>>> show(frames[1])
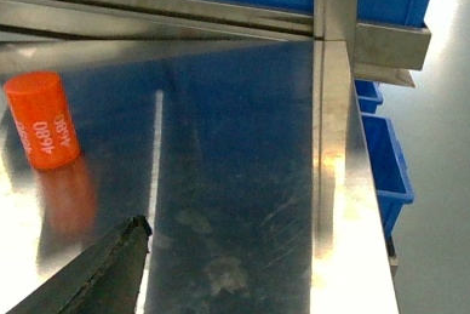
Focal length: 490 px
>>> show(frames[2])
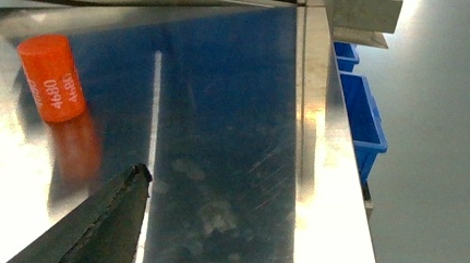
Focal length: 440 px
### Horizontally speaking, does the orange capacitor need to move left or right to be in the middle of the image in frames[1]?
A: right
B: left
A

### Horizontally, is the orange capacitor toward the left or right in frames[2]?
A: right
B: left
B

